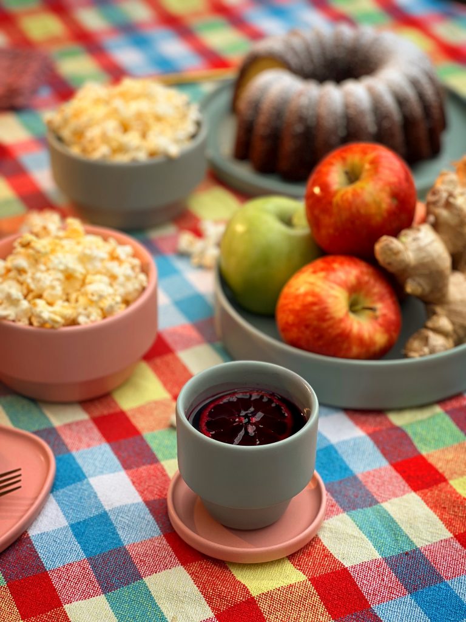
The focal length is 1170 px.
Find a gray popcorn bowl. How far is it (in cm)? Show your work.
Position in the image: (128, 184)
Endpoints: (57, 185), (202, 179)
Apparent size = sqrt((202 - 57)**2 + (185 - 179)**2) = 145 px
Physical size ~ 12.2 cm
Depth = focal length * physical size / apparent size = 1170 * 12.2 / 145 = 98.4 cm
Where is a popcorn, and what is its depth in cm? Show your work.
Position in the image: (126, 121)
Endpoints: (45, 121), (199, 119)
Apparent size = sqrt((199 - 45)**2 + (121 - 119)**2) = 154 px
Physical size ~ 13.0 cm
Depth = focal length * physical size / apparent size = 1170 * 13.0 / 154 = 98.8 cm
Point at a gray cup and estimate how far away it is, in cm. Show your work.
Position in the image: (246, 466)
Endpoints: (244, 361), (247, 528)
Apparent size = sqrt((247 - 244)**2 + (528 - 361)**2) = 167 px
Physical size ~ 9.8 cm
Depth = focal length * physical size / apparent size = 1170 * 9.8 / 167 = 68.7 cm
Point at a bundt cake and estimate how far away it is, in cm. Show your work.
Position in the image: (334, 99)
Endpoints: (233, 106), (442, 89)
Apparent size = sqrt((442 - 233)**2 + (106 - 89)**2) = 210 px
Physical size ~ 19.2 cm
Depth = focal length * physical size / apparent size = 1170 * 19.2 / 210 = 107.0 cm
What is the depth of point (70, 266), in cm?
78.2
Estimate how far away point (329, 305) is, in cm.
79.5
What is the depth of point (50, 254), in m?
0.793
